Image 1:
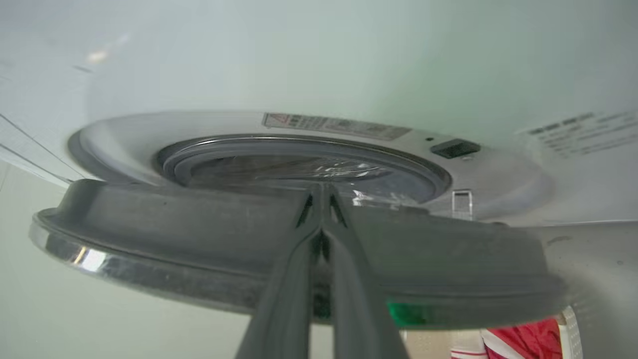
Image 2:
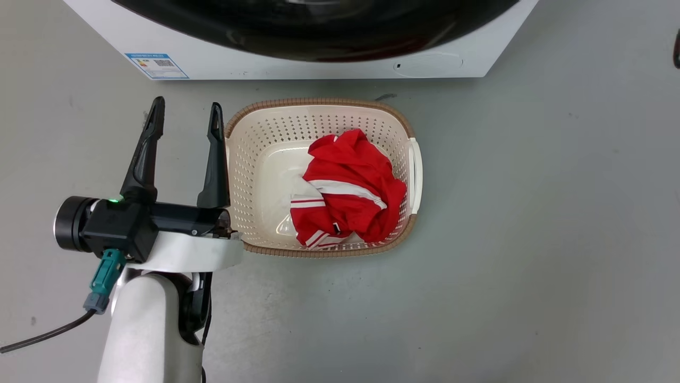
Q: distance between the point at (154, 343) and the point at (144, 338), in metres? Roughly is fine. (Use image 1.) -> Somewhere around 0.02m.
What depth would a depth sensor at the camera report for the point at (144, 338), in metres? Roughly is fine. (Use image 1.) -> Somewhere near 0.44m.
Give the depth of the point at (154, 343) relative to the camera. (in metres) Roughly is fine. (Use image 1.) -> I'd estimate 0.44m.
